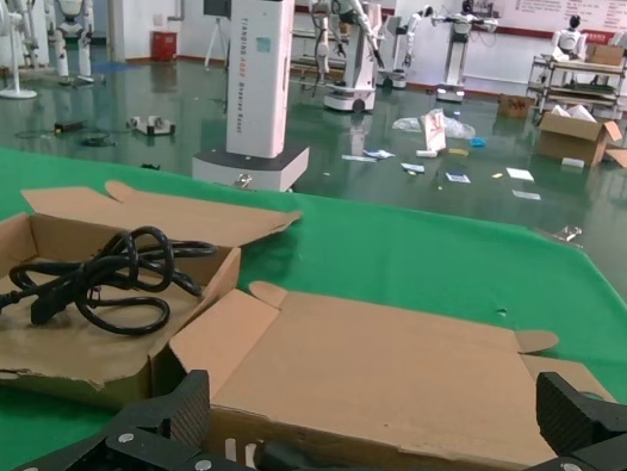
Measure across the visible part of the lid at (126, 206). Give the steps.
Actual size ≈ 31.2 cm
Edge pixels: (30, 190), (276, 232)
Size in pixels = sqrt((276 - 30)^2 + (232 - 190)^2) = 250 px
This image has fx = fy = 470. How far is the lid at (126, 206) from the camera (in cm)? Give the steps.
Distance from the camera = focal length * actual size / size in pixels = 470 * 31.2 / 250 = 58.7 cm
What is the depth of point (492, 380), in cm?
37.8
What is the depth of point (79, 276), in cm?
39.7
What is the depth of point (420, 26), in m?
6.502
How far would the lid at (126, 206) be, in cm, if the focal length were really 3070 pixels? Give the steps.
Distance from the camera = focal length * actual size / size in pixels = 3070 * 31.2 / 250 = 383.1 cm
